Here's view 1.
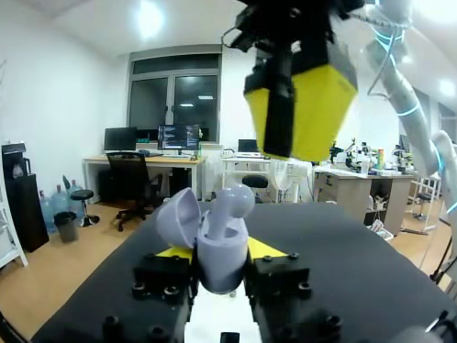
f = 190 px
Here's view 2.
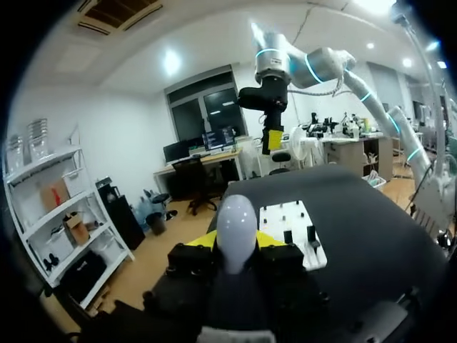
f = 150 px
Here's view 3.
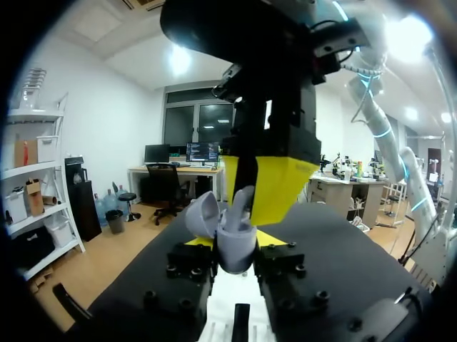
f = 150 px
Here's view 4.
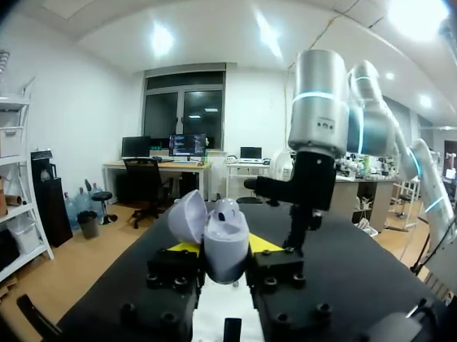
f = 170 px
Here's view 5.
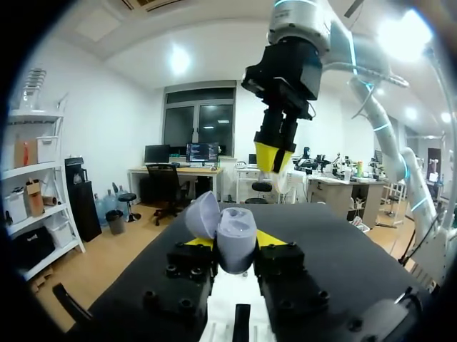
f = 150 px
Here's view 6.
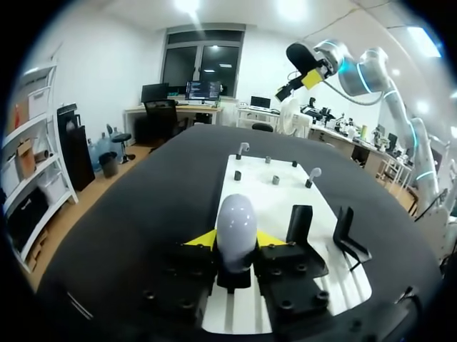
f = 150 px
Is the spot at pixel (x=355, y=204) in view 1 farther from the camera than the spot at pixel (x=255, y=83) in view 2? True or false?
False
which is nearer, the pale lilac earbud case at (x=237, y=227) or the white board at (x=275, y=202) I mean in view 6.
pale lilac earbud case
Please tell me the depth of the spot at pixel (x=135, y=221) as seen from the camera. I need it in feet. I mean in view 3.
5.9
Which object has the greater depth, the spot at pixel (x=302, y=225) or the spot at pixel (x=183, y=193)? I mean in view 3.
spot at pixel (x=183, y=193)
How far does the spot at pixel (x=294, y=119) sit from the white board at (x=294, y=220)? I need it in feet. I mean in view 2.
9.1
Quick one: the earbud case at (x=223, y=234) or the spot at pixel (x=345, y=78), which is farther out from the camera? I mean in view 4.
spot at pixel (x=345, y=78)
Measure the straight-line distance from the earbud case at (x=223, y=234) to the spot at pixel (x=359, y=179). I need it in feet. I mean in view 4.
5.9
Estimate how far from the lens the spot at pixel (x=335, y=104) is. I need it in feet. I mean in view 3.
7.8
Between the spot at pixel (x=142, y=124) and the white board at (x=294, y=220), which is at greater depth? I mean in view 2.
spot at pixel (x=142, y=124)
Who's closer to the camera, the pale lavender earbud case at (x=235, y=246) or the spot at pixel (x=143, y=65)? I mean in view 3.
pale lavender earbud case at (x=235, y=246)
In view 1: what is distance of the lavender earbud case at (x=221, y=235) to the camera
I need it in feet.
0.3
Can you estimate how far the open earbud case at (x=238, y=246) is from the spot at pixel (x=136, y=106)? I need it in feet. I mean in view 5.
10.5
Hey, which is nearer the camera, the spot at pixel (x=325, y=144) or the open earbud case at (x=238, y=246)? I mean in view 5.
open earbud case at (x=238, y=246)
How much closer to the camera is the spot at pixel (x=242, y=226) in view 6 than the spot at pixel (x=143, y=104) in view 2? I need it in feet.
7.8
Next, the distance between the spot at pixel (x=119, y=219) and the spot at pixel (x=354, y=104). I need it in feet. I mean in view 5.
15.4
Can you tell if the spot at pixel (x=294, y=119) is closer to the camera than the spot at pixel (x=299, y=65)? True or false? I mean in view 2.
False
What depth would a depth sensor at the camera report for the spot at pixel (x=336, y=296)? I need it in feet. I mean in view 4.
0.6
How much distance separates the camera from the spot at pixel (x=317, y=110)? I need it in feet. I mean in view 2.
8.2
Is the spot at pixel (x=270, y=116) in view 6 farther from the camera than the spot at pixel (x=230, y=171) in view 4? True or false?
False
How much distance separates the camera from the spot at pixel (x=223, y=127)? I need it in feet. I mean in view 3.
9.9
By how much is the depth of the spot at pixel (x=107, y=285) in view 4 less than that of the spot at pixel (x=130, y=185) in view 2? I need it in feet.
6.0
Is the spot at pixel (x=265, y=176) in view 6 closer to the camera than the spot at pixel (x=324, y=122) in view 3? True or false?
True
